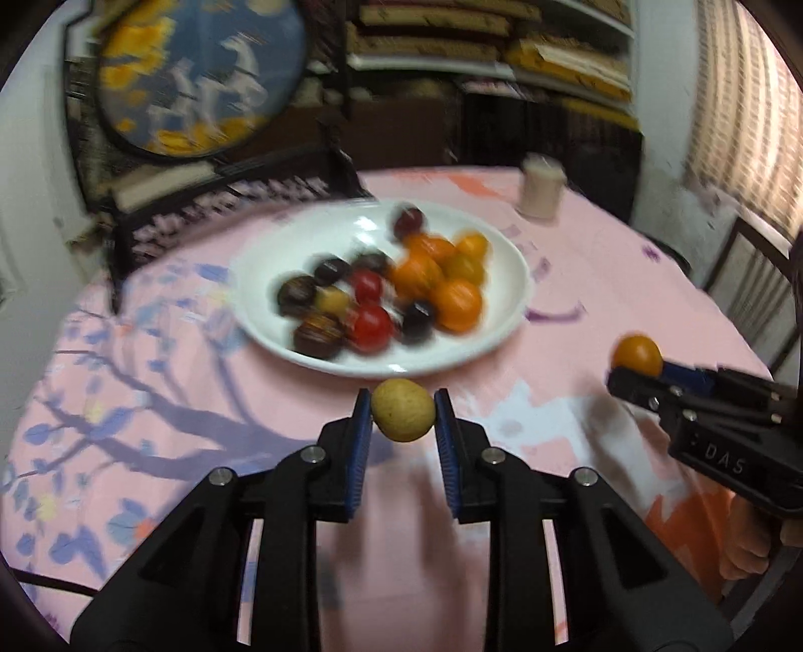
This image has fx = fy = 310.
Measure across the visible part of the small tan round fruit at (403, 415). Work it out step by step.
Real size: about 2.5 cm
Edges: (403, 378), (403, 442)
Apparent size = 442 - 378 = 64 px
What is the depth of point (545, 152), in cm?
190.6
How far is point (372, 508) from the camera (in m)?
0.138
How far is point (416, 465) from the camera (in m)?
0.157
